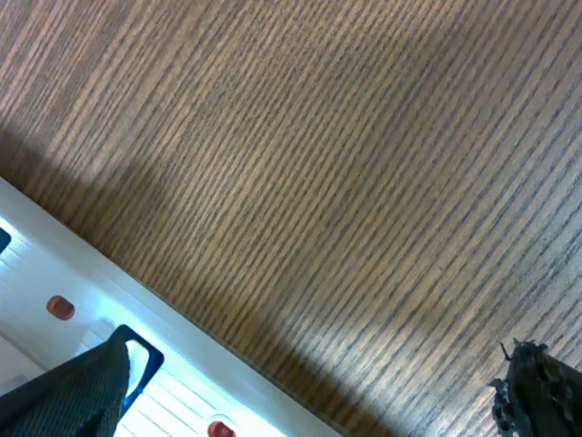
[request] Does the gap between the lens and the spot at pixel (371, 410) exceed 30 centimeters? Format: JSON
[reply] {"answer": false}
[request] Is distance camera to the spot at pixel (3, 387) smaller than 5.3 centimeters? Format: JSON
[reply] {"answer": false}
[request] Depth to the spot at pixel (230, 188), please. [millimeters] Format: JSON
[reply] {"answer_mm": 118}
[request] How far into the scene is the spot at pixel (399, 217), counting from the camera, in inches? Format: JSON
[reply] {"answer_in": 4.3}
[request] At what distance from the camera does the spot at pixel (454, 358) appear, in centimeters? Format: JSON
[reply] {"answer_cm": 10.7}
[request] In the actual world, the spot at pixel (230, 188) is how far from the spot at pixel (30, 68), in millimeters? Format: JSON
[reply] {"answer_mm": 77}
